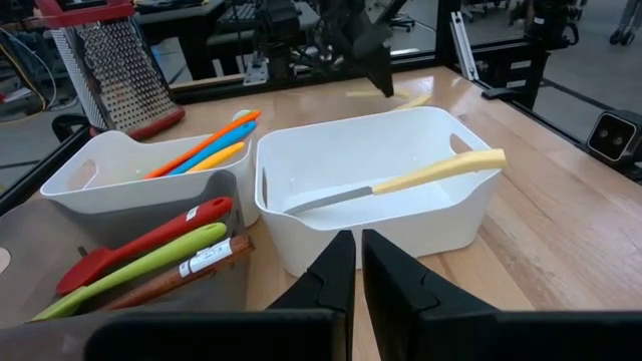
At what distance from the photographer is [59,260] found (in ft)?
0.97

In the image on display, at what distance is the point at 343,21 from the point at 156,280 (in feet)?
1.48

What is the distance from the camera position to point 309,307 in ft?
0.19

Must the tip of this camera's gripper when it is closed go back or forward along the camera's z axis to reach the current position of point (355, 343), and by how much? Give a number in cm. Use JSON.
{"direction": "forward", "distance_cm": 11.8}

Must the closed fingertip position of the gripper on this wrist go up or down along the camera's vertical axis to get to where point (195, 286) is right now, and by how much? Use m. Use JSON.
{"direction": "down", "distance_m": 0.041}

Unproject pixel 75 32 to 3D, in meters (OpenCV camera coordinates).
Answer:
(-0.364, -0.222, 0.471)

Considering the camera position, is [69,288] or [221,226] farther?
[69,288]

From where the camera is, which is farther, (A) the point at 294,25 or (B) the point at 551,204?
(A) the point at 294,25

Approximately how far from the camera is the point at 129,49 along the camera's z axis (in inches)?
20.94

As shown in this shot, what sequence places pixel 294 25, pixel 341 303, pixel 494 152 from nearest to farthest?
pixel 341 303
pixel 494 152
pixel 294 25

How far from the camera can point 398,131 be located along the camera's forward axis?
355mm

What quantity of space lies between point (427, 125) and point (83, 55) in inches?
20.23

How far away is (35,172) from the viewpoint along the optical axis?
1.544 feet

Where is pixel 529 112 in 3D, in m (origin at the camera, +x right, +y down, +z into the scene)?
(0.313, -0.108, 0.490)

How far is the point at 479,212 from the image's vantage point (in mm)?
264

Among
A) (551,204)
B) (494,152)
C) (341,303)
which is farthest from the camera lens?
(551,204)

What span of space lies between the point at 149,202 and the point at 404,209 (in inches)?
9.70

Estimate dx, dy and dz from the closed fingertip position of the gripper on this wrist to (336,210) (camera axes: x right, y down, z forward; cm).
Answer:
(0.4, 0.9, 23.9)

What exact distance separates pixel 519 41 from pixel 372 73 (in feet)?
1.48

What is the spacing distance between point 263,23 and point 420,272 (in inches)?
26.36

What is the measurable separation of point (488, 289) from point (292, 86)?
581mm

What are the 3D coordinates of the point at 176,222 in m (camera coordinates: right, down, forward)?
(-0.111, 0.029, 0.244)

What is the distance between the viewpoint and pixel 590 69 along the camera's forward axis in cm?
306.8

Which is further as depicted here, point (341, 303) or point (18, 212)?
point (18, 212)

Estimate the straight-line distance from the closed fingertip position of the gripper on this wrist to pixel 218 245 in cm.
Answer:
10.5

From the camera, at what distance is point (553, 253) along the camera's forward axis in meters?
0.27

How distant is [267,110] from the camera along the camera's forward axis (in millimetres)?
614
